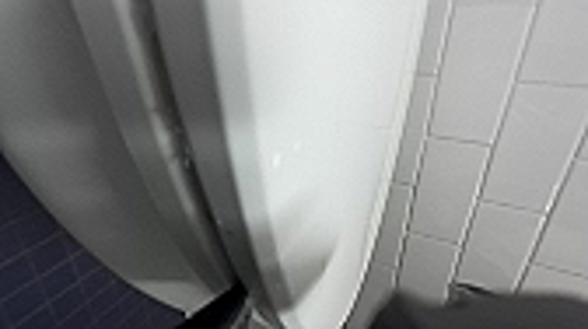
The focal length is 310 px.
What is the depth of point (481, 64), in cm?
35.0
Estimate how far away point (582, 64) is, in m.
0.315
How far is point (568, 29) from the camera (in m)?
0.310
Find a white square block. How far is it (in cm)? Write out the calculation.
Pixel: (547, 113)
Edge pixels: (517, 205), (556, 88)
Apparent size = sqrt((556 - 517)^2 + (205 - 88)^2) = 123 px
Real size: about 13.9 cm
Distance from the camera = focal length * real size / apparent size = 310 * 13.9 / 123 = 35.0 cm
